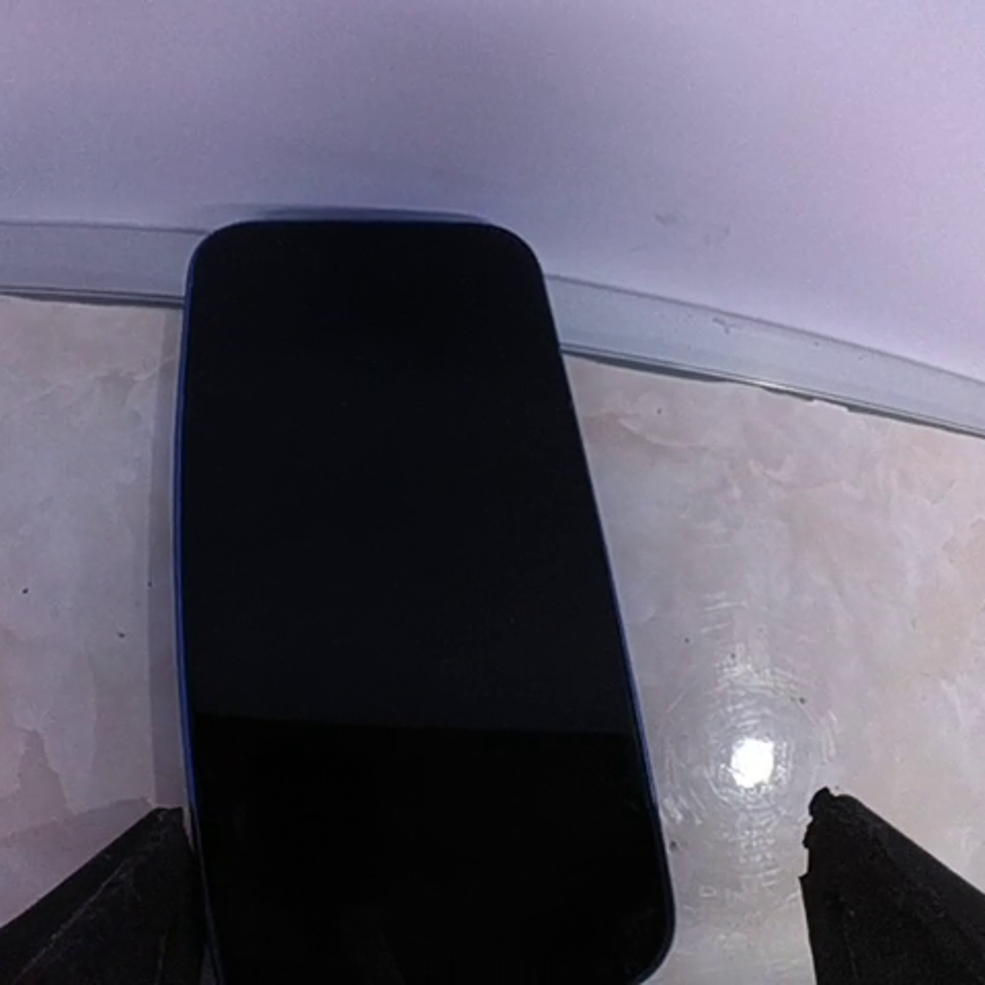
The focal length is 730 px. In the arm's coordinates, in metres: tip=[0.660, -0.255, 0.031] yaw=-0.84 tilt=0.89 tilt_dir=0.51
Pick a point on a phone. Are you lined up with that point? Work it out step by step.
Phone: at (409, 596)
Where the gripper would land if lowered vertically: (491, 849)
Offset right in the picture ≈ -0.012 m
Offset up in the picture ≈ 0.039 m
Picture right, in the arm's axes = (cos(yaw), sin(yaw)) = (cos(-0.84), sin(-0.84)) = (0.667, -0.745)
Picture up, in the arm's axes = (-sin(yaw), cos(yaw)) = (0.745, 0.667)
Move = offset right * picture right + offset up * picture up = -0.012 * (0.667, -0.745) + 0.039 * (0.745, 0.667) = (0.021, 0.035) m
Target = tip + move = (0.660, -0.255) + (0.021, 0.035) = (0.681, -0.220) m
Length of the move = sqrt(0.021^2 + 0.035^2) = 0.041 m
Lined up (within 0.02 m)? 0.041 >= 0.02, so no
